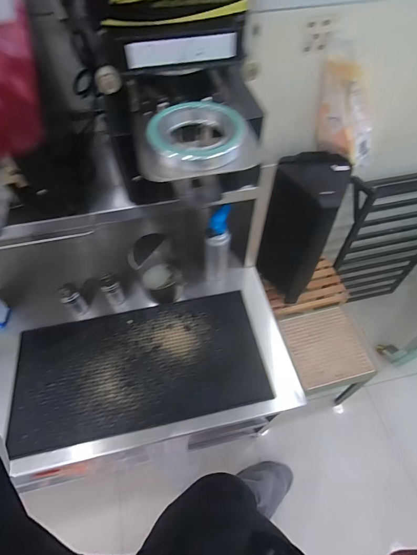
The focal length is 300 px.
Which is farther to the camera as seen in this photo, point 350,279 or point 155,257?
point 350,279

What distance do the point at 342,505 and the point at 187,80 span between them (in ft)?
5.482

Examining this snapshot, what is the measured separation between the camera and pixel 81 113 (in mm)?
698

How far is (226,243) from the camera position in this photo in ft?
2.499

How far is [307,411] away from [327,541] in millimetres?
498

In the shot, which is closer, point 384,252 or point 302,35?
point 302,35

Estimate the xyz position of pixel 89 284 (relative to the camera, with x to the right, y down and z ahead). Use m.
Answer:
(-0.337, 0.019, 0.840)

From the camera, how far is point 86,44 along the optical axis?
55.5cm

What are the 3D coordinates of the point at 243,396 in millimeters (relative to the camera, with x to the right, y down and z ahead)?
(80, 271, 678)

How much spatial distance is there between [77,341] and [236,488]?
0.490 meters

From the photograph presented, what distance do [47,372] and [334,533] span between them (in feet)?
4.487

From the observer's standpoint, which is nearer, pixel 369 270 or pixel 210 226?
pixel 210 226

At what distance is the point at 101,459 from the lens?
79.7cm

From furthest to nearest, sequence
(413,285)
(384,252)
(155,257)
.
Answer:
(413,285), (384,252), (155,257)

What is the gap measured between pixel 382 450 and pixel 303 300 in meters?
0.796

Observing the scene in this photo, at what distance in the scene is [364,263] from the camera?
62.78 inches

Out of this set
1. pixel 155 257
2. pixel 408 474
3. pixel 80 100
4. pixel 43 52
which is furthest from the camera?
pixel 408 474

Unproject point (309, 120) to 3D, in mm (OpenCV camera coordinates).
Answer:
(298, -463, 878)

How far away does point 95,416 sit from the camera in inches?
26.00

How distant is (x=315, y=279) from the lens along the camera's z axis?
4.547 feet

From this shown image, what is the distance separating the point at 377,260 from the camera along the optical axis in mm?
1588

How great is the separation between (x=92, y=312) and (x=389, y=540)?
1469mm

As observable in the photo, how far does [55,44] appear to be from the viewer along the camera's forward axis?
591 millimetres
